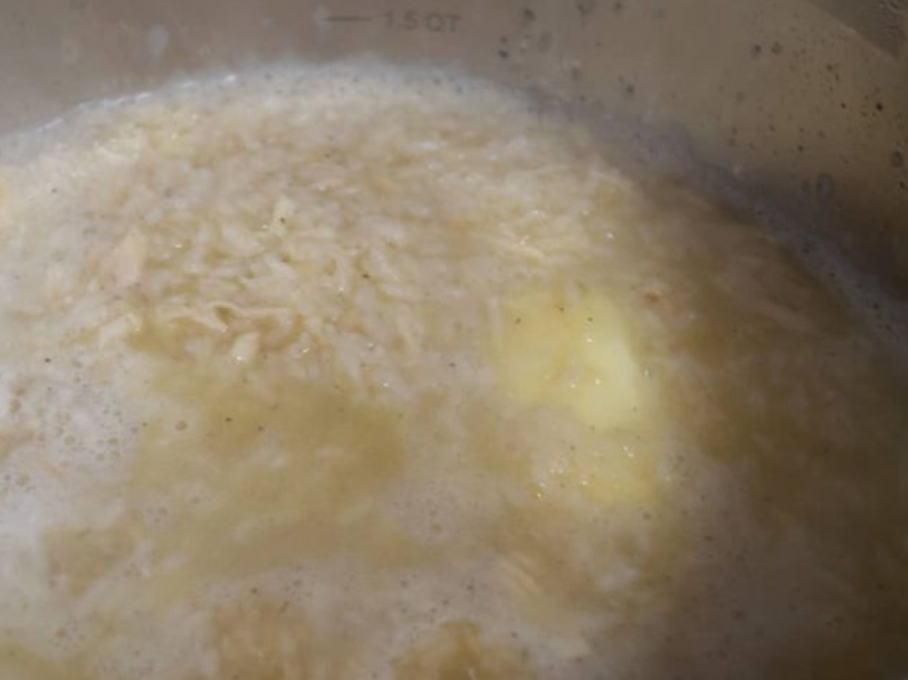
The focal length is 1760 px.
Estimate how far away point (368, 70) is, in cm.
30.4
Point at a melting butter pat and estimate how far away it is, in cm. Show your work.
Position in the image: (570, 358)
Edge pixels: (503, 307), (643, 415)
Span in the image = sqrt((643 - 503)^2 + (415 - 307)^2) = 177 px
Real span ≈ 2.6 cm
Depth = focal length * real span / span in the image = 1760 * 2.6 / 177 = 25.9 cm
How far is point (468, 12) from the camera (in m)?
0.30
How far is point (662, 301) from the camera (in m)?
0.27
